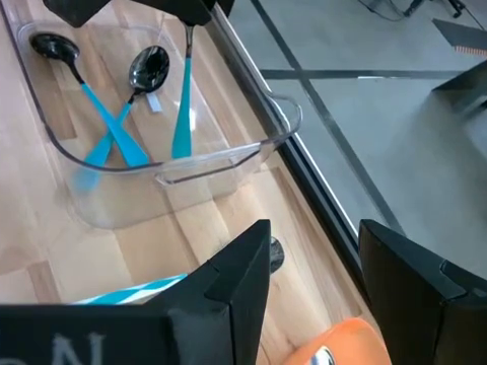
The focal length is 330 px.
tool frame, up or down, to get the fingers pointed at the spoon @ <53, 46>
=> up
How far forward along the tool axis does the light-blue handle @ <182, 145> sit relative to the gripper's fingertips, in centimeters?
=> 20.2 centimeters
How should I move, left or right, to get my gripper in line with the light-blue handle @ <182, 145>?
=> left
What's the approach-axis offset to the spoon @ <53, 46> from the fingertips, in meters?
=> 0.224 meters
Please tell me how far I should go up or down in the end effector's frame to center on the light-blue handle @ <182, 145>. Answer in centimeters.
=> 2.2 centimeters down
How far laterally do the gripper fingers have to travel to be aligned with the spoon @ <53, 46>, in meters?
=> 0.228 meters left
